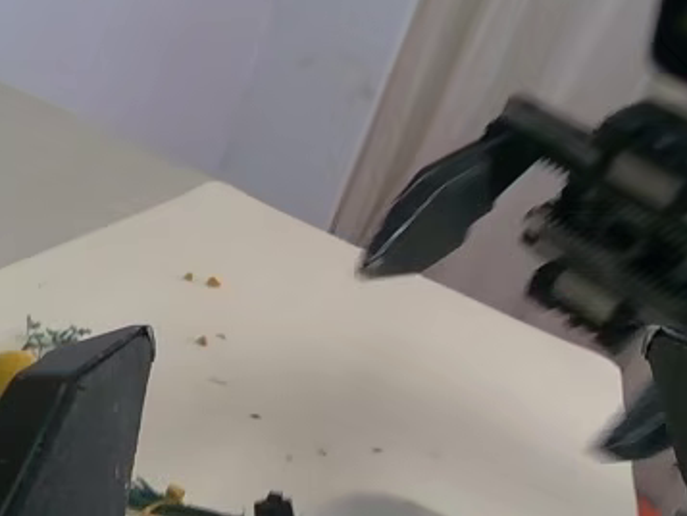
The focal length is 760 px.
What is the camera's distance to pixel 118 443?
0.087 metres

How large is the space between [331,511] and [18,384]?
9.1cm

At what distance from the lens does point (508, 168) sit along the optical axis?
0.720 ft

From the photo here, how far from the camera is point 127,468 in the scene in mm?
91

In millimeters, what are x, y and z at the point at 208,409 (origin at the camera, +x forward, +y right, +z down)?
(401, -72, 82)

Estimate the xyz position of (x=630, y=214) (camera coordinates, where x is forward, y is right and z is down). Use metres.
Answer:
(0.212, 0.080, -0.012)

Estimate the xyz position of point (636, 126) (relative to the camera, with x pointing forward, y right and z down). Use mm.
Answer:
(203, 77, -35)

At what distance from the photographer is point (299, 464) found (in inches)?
15.04

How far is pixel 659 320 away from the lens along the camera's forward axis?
0.685ft

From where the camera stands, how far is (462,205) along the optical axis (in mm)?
204

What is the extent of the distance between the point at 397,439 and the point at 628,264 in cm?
25.1

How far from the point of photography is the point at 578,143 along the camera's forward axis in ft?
0.699

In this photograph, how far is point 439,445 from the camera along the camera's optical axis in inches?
17.59

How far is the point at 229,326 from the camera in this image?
494 mm
